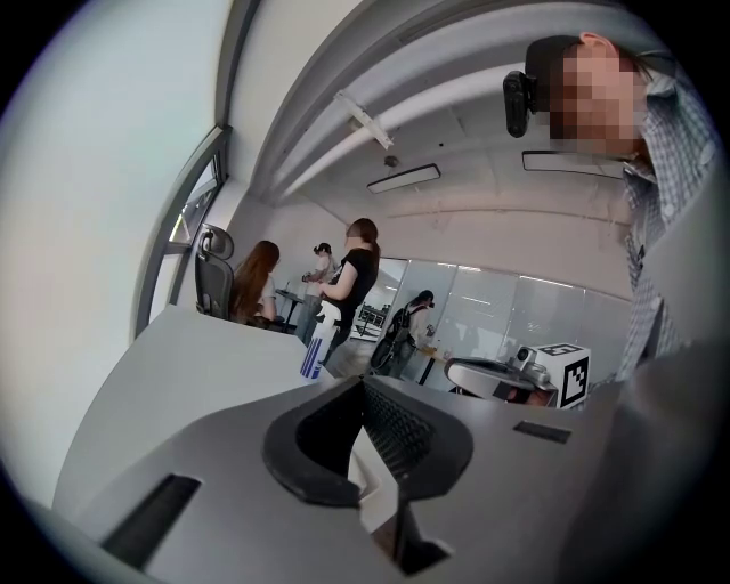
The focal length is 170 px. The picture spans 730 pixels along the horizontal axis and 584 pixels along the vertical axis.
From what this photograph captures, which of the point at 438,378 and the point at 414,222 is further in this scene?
the point at 414,222

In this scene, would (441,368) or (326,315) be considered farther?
(441,368)

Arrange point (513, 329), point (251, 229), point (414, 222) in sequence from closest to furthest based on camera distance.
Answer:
point (513, 329)
point (251, 229)
point (414, 222)

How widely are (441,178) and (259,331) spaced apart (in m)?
3.089

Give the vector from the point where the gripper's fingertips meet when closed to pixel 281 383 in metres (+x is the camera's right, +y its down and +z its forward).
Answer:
(-0.218, 0.190, 0.294)

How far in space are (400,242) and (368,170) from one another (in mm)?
1726

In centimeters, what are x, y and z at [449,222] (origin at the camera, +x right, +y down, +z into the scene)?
(177.9, -137.8, 306.9)

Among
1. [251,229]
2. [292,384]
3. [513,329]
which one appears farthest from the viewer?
[251,229]

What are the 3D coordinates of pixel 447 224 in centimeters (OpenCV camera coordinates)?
(174.2, -136.2, 309.9)

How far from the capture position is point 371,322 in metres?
3.821

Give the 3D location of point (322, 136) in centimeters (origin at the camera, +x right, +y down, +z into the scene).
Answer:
(-25.6, -105.0, 91.1)

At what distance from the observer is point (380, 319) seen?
146.96 inches

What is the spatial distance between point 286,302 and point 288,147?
2.458 meters

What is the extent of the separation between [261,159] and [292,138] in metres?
0.505

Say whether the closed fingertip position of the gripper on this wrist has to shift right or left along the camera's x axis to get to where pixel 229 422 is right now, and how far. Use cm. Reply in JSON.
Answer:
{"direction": "left", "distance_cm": 5.8}

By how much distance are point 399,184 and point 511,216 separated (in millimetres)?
2071

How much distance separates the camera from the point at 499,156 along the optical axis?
58.02 inches

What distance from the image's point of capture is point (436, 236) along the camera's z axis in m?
3.242

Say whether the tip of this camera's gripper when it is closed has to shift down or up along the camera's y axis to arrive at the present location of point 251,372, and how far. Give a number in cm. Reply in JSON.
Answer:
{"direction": "down", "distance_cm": 15.9}

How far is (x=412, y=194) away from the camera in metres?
2.945

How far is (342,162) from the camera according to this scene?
8.339ft

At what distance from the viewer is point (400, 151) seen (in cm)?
203.2

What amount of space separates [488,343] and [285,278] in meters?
3.447

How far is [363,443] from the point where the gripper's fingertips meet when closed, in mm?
338

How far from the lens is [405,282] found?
3526 mm

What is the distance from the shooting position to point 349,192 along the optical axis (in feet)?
11.015

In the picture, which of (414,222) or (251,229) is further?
(414,222)
